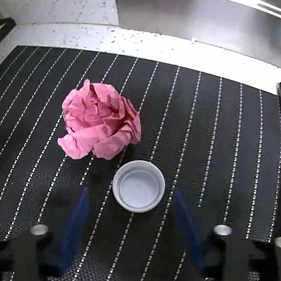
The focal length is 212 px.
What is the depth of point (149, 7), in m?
0.182
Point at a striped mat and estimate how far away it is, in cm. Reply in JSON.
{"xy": [215, 128], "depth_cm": 15.3}
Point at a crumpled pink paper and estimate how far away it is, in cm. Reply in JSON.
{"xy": [100, 120], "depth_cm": 13.3}
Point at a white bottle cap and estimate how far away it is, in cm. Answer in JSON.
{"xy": [138, 191], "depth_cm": 12.7}
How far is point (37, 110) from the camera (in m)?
0.175
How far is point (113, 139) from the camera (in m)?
0.127
